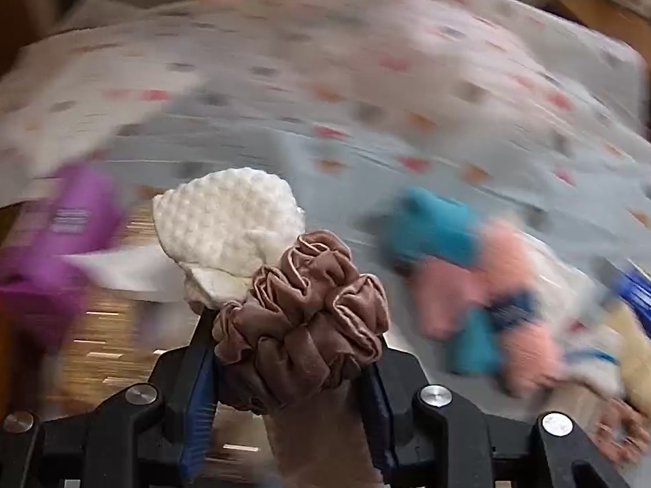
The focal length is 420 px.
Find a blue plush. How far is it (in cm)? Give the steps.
Position in the image: (429, 224)
Opposite edges: (431, 255), (434, 193)
Size in pixels = √((434 − 431)² + (255 − 193)²) = 62 px
Actual size ≈ 4.6 cm
Depth = focal length × actual size ÷ size in pixels = 420 × 4.6 ÷ 62 = 31.2 cm
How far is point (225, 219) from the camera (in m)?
0.123
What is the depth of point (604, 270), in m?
0.307
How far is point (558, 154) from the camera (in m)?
0.416
